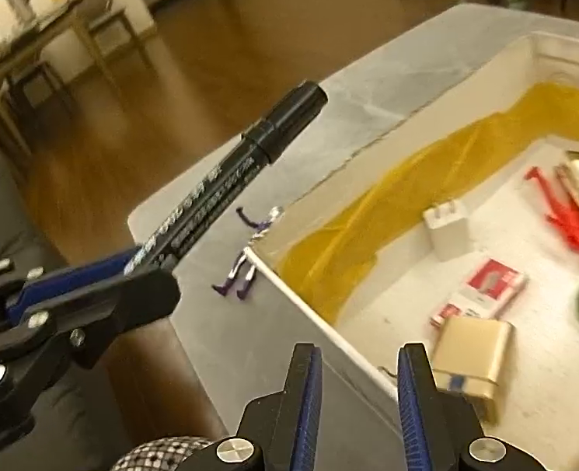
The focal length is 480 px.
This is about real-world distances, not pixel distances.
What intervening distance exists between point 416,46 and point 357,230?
1.594ft

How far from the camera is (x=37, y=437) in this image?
58.6 centimetres

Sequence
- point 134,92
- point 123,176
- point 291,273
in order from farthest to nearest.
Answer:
1. point 134,92
2. point 123,176
3. point 291,273

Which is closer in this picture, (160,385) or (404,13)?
(160,385)

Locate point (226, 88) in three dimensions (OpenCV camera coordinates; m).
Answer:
(-0.314, -0.700, 2.227)

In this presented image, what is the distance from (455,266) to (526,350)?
0.10m

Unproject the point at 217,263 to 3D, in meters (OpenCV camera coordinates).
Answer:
(-0.076, 0.029, 0.500)

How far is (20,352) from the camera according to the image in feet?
0.40

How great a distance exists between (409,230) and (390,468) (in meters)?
0.18

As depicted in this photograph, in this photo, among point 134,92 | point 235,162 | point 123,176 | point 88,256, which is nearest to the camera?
point 235,162

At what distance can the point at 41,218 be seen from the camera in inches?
84.38

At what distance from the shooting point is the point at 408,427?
0.302 feet

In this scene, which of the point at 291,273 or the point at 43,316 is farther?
the point at 291,273

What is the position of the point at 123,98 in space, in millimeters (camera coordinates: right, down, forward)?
(-1117, -893, 2955)

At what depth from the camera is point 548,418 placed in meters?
0.25

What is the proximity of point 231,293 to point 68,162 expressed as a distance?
2.46 meters

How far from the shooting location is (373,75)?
0.68 meters

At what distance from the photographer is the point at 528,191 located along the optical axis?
38.6 centimetres

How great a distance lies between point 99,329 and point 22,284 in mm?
51

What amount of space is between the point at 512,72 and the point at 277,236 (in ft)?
0.79

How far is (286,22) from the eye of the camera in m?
2.65

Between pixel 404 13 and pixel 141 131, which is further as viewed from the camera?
pixel 141 131

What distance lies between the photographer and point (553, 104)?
37.8cm
